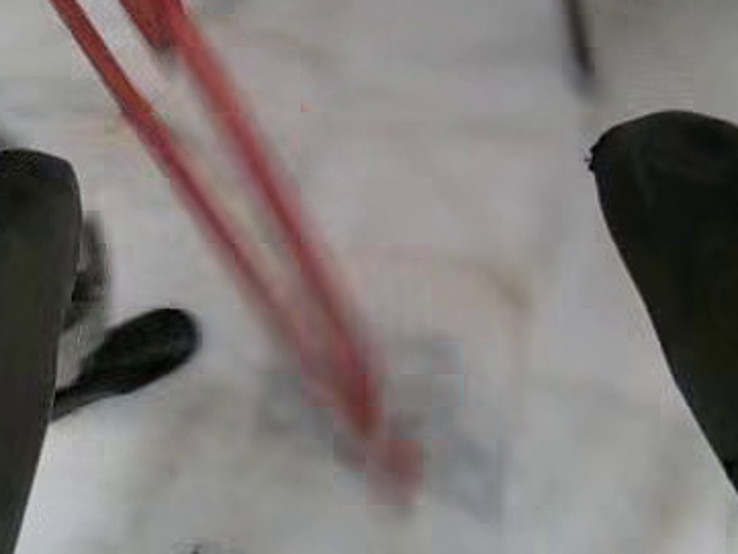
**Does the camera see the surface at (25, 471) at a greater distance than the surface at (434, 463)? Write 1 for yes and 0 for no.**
0

